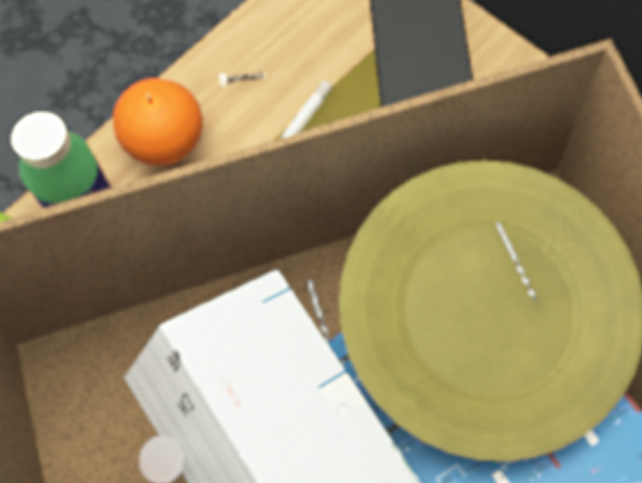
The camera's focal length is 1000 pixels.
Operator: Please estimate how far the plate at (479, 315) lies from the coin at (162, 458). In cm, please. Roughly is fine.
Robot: around 19 cm
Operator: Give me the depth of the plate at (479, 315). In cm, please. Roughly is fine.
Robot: around 57 cm
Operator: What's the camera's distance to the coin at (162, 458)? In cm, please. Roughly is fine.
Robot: around 54 cm
